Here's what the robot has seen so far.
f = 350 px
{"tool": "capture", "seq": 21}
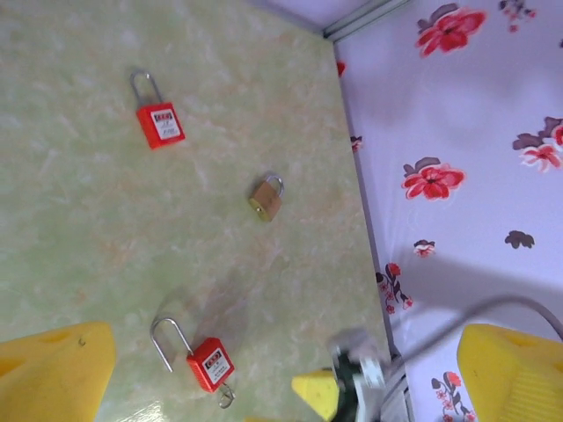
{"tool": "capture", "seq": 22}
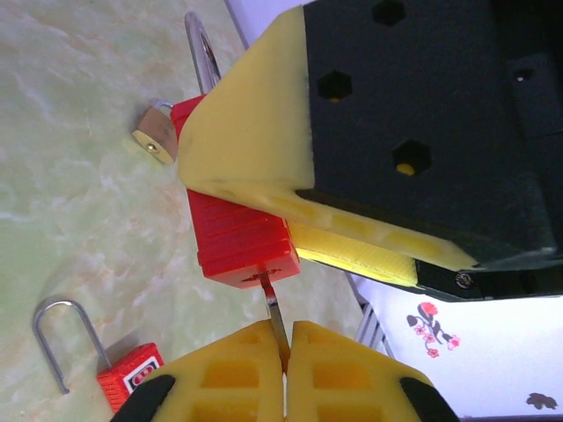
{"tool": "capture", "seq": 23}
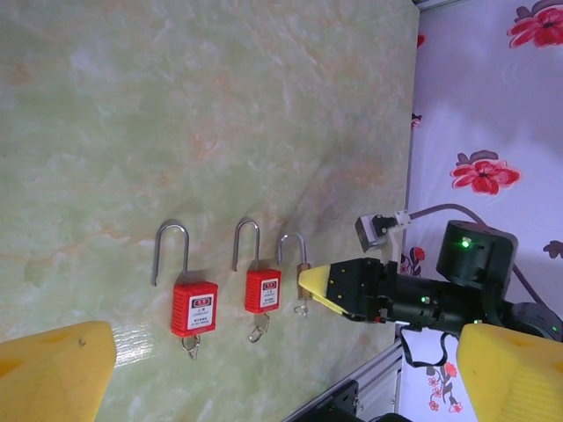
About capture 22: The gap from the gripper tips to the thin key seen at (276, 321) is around 1.6 centimeters.
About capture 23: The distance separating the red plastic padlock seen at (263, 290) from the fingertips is 30.0 centimeters.
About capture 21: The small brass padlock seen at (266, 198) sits 40.6 centimeters from the gripper's fingertips.
